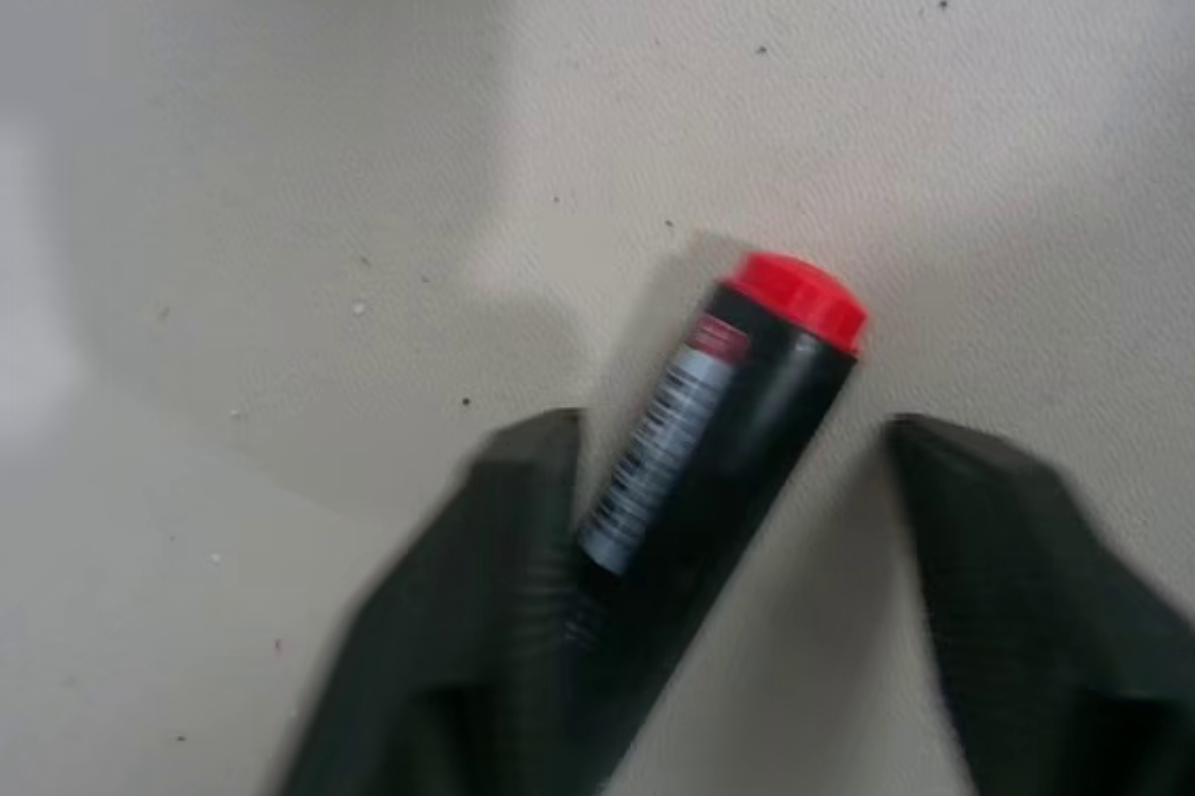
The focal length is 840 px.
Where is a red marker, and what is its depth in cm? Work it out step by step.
Position in the image: (799, 296)
Opposite edges: (601, 492), (731, 570)
Span in the image = √((731 − 601)² + (570 − 492)²) = 152 px
Actual span ≈ 1.7 cm
Depth = focal length × actual span / span in the image = 840 × 1.7 / 152 = 9.4 cm
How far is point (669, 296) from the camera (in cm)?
10.3
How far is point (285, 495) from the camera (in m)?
0.11
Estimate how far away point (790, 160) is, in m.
0.10
